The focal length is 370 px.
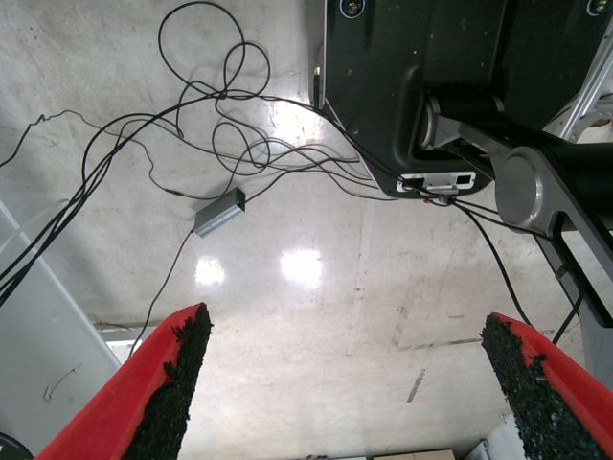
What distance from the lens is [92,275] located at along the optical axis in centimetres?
165.0

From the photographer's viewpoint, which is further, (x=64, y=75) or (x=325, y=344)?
(x=325, y=344)

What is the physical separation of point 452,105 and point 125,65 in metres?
0.882

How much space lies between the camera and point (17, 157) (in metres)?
1.203

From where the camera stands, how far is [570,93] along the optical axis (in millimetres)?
889

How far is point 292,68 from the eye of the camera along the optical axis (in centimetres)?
108.1

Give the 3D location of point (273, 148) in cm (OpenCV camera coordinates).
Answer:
(-13.4, -29.0, 127.1)

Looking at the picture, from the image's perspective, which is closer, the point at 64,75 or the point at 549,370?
the point at 549,370

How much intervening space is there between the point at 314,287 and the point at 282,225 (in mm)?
451

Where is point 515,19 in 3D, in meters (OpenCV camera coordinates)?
(0.439, -0.462, 0.796)

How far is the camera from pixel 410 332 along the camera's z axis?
225.0 centimetres

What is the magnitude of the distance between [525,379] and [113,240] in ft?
5.494

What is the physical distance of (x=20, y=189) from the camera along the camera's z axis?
128.5 cm

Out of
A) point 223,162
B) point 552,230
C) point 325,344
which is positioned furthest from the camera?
point 325,344

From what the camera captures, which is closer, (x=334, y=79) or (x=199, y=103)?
(x=334, y=79)

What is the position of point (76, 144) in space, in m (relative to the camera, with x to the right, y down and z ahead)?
(-0.763, -0.287, 1.189)

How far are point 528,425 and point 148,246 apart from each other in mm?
1653

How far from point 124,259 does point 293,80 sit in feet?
3.501

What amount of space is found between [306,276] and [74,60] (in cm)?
120.1

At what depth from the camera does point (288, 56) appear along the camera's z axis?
3.464 feet

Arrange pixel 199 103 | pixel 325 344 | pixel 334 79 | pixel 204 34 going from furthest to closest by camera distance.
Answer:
pixel 325 344, pixel 199 103, pixel 204 34, pixel 334 79

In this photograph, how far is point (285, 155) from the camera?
1.298 m

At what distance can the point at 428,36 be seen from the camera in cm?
80.2
